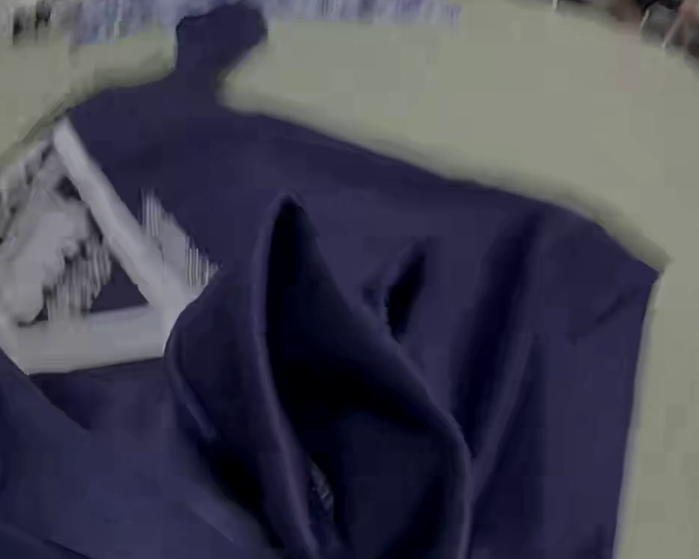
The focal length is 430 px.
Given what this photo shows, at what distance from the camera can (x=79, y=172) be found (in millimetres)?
283

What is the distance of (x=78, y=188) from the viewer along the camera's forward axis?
0.900 ft

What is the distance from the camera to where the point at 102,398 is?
162 millimetres

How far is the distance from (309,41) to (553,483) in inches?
20.23

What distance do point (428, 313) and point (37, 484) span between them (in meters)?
0.187

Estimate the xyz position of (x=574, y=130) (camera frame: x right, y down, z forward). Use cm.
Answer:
(20.2, -14.7, 34.9)

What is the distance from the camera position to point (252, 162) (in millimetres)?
255

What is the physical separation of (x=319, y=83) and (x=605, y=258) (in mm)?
299

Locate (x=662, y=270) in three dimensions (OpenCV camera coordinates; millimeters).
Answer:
(210, -18, 239)

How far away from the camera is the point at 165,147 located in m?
0.273

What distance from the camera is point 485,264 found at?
0.204 meters

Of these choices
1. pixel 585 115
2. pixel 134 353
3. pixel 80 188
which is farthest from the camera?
pixel 585 115

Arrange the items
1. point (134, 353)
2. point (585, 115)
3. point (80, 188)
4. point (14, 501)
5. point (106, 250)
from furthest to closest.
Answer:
1. point (585, 115)
2. point (80, 188)
3. point (106, 250)
4. point (134, 353)
5. point (14, 501)

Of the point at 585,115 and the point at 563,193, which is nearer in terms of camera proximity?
the point at 563,193

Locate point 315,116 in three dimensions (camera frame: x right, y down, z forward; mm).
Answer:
(-28, -137, 344)

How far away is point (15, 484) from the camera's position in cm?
13.1

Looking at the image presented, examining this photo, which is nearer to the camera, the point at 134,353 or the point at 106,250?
the point at 134,353

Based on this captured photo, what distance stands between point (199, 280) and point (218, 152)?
3.71 inches

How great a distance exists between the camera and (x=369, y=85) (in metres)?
0.384

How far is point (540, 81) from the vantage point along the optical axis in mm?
417

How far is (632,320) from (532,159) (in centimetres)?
16.2

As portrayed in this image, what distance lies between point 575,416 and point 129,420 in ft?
0.621
